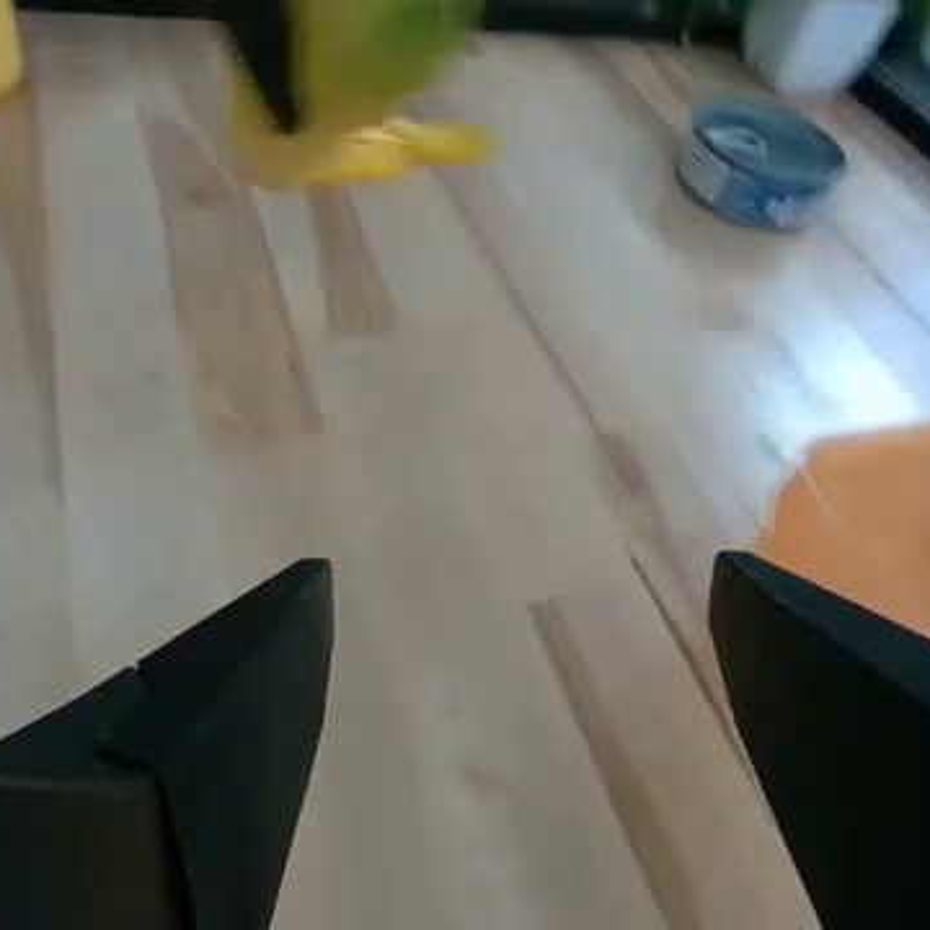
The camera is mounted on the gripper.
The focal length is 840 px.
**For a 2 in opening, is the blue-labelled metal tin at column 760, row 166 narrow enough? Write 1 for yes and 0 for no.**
0

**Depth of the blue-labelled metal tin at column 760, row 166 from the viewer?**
roughly 17.1 in

